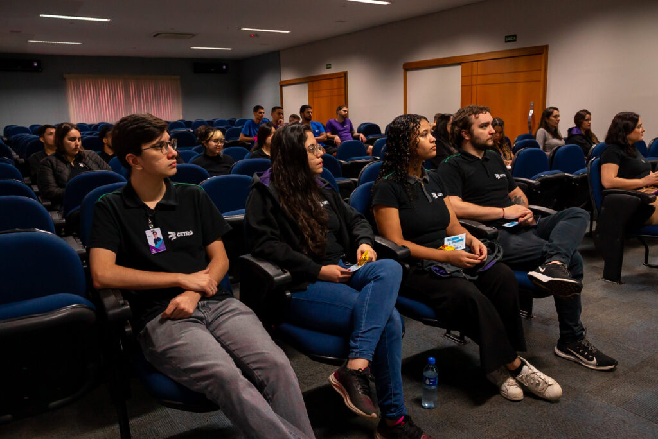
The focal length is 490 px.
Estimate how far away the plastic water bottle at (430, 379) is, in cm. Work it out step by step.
Edges: (431, 356), (429, 409)
Real size ≈ 23.8 cm
Size in the image = sqrt((431 - 429)^2 + (409 - 356)^2) = 53 px
Depth = focal length * real size / size in the image = 490 * 23.8 / 53 = 220.0 cm
